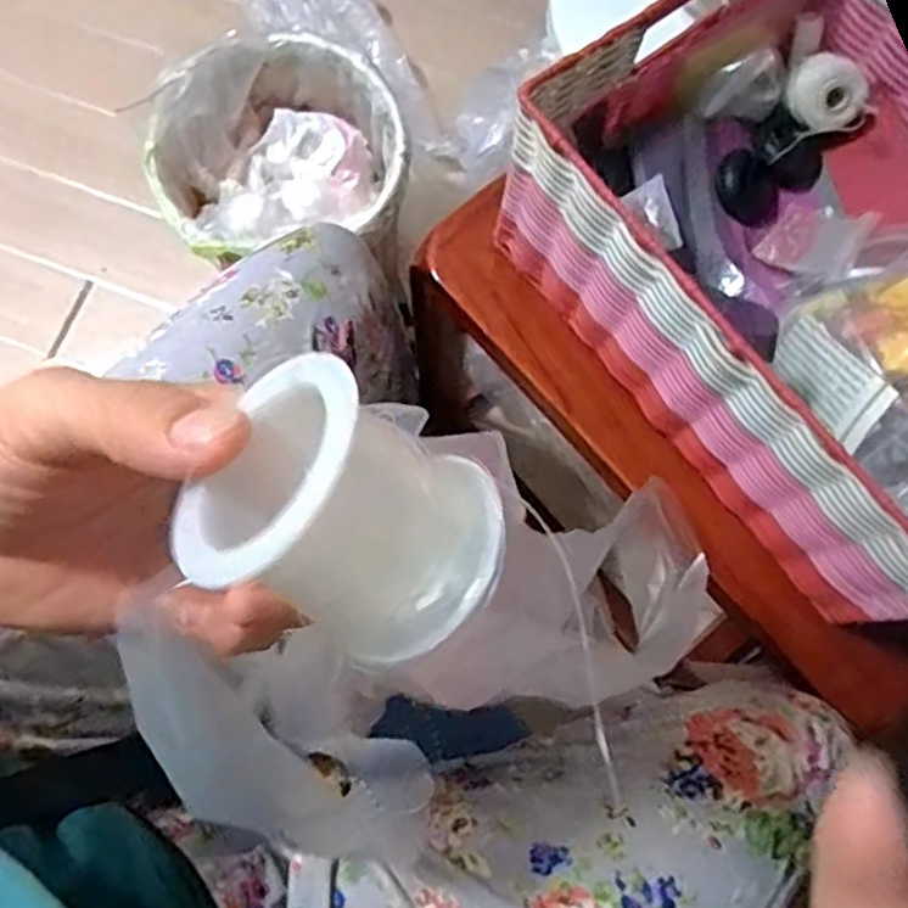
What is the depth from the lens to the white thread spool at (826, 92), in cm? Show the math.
Edge pixels: (784, 92), (869, 92)
Real span parallel to the image plane ~ 5.4 cm
Apparent span = 869 - 784 = 85 px
Focal length ~ 820 px
Depth = focal length * real span / apparent span = 820 * 5.4 / 85 = 52.1 cm
